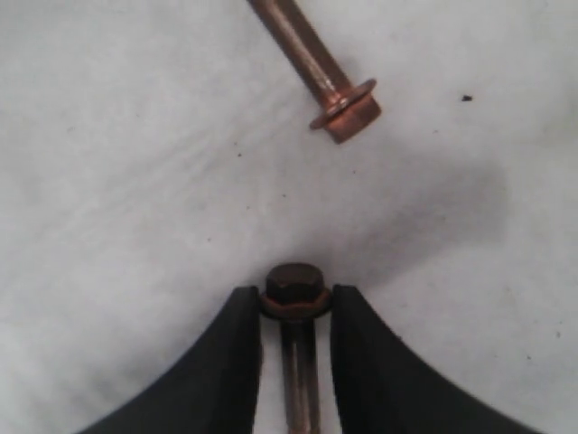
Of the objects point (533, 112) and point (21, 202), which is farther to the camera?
point (533, 112)

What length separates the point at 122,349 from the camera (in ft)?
0.450

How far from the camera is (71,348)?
13.5cm

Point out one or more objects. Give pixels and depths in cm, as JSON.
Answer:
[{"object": "loose bolt", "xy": [316, 68], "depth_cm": 12.3}]

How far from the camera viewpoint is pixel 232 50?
5.17 inches

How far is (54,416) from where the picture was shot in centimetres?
13.7

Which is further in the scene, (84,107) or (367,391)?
(84,107)

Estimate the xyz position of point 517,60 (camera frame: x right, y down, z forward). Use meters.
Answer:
(0.073, -0.044, 0.145)

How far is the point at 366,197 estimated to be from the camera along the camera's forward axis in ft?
0.470

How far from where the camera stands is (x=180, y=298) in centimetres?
13.8

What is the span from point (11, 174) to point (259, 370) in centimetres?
8.8

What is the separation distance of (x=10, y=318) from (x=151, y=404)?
0.088 meters

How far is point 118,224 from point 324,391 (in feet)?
0.278

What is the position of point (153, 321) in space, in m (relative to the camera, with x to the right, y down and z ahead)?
(-0.042, 0.038, 0.138)

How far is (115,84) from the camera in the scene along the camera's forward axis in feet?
0.419

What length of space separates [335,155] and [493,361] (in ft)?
0.303

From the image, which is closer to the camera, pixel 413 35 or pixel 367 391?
pixel 367 391

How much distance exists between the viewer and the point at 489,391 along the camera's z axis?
0.520ft
